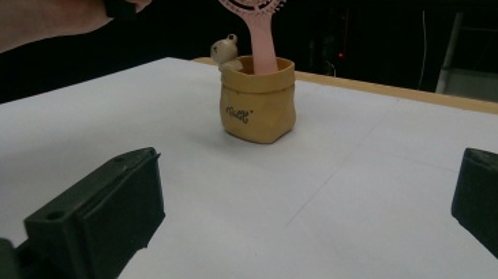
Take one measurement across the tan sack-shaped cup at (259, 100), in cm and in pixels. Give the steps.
Physical size: about 7.8 cm
Edge pixels: (220, 100), (292, 100)
Apparent size = 292 - 220 = 72 px
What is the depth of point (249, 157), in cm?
29.8
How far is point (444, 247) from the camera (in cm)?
19.4
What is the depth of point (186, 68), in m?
0.58
